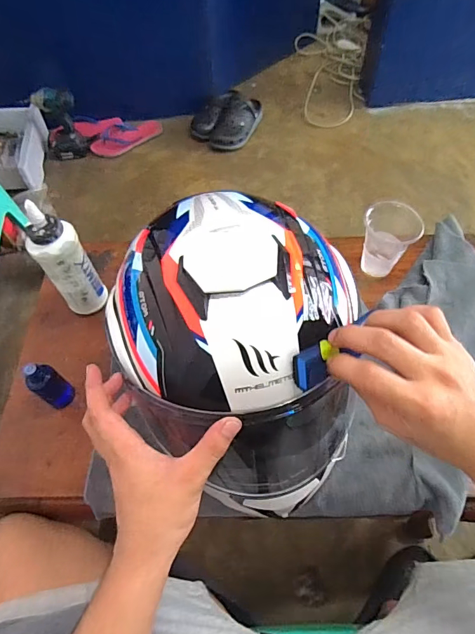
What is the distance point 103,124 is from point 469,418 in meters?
1.727

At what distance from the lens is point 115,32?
1.522m

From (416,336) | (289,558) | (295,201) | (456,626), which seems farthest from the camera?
(295,201)

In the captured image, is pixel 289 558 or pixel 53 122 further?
pixel 53 122

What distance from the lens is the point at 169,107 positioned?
167.6 cm

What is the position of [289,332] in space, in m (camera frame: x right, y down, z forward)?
(0.042, 0.013, 0.331)

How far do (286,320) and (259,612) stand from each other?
80.4 centimetres

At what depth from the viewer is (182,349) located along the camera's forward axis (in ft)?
1.265

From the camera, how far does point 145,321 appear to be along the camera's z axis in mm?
356

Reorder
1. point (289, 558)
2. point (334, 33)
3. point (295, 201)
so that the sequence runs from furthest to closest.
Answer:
point (334, 33)
point (295, 201)
point (289, 558)

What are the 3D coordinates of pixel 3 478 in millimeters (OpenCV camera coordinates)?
(-285, 197, 497)

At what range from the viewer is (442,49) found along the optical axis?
4.764ft

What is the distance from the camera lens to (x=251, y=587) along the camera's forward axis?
2.848 ft

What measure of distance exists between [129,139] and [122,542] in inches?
61.78

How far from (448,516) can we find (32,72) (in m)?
1.850

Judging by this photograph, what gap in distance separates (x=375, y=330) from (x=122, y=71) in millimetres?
1715

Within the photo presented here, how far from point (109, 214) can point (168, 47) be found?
0.726 metres

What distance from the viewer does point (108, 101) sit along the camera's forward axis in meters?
1.647

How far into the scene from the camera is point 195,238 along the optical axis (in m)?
0.357

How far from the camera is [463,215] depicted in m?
1.317

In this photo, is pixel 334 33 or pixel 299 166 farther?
pixel 334 33

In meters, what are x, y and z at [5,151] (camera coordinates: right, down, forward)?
(-0.796, -0.567, 1.403)

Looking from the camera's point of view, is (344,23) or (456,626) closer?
(456,626)
